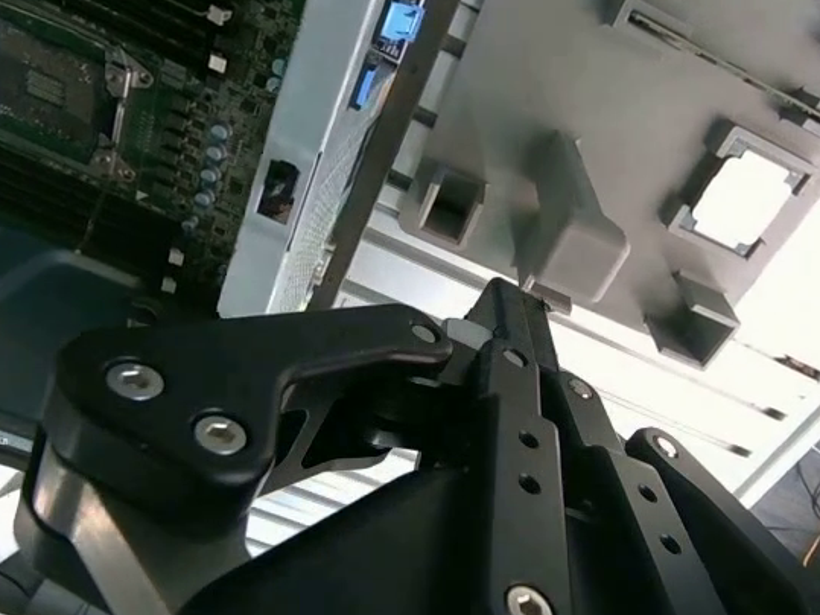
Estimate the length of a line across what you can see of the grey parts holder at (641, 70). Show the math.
Real span ≈ 21.4 cm
Edges: (472, 39), (816, 199)
Apparent span = √((816 − 472)² + (199 − 39)²) = 379 px
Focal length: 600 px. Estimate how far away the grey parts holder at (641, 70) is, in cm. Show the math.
Distance from the camera = focal length × real span ÷ apparent span = 600 × 21.4 ÷ 379 = 33.9 cm
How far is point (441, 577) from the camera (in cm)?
7.1
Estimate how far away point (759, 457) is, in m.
0.46
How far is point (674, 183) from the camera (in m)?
0.34
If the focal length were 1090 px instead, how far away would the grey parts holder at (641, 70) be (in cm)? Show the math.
Distance from the camera = focal length × real span ÷ apparent span = 1090 × 21.4 ÷ 379 = 61.5 cm
